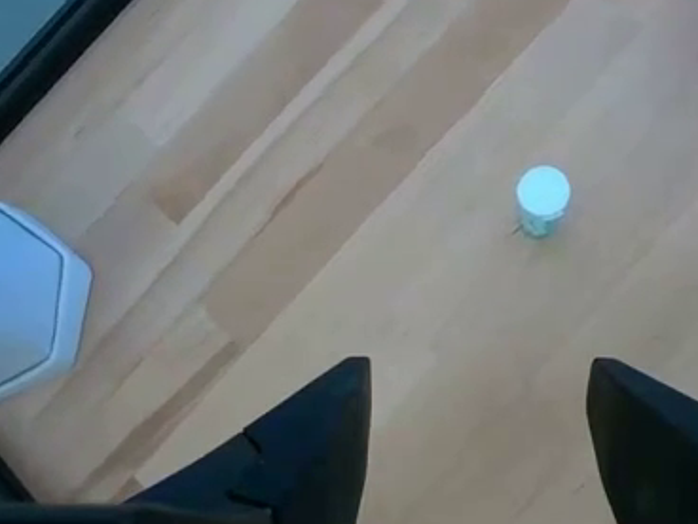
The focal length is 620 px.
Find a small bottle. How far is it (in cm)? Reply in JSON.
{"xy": [541, 190], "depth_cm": 31.4}
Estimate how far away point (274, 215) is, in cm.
39.9
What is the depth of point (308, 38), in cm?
41.3
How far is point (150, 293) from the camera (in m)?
0.404
